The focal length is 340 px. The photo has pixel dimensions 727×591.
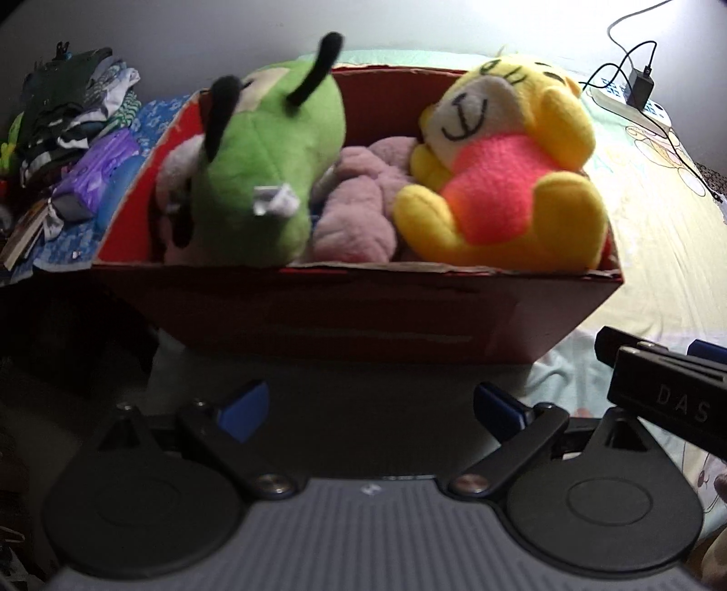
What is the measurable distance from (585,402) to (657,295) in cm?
15.9

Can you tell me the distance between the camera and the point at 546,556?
0.125ft

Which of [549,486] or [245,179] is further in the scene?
[245,179]

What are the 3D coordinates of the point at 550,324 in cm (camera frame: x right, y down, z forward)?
(9.9, 1.2, 17.2)

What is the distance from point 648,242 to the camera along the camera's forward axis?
29.0cm

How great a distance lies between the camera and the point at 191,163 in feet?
0.580

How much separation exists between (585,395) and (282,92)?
0.284m

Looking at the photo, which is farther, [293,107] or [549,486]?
[293,107]

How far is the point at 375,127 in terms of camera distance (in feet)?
0.860

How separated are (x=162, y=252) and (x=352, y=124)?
0.608 feet

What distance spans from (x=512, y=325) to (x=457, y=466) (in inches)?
4.14

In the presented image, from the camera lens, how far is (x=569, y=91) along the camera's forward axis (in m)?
0.132

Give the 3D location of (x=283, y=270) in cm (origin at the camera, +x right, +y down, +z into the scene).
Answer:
(-3.8, -1.4, 13.8)

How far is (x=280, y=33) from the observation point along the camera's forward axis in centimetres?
47.6

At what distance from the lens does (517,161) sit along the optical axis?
0.150 metres

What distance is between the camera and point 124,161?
1.260ft

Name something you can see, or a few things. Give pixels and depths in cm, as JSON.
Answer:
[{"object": "yellow tiger plush", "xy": [505, 182], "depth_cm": 15.0}, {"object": "green plush", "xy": [268, 150], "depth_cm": 12.0}, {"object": "pink plush", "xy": [359, 205], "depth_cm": 17.3}, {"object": "red cardboard box", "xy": [355, 314], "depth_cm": 16.9}]

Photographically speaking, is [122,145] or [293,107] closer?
[293,107]
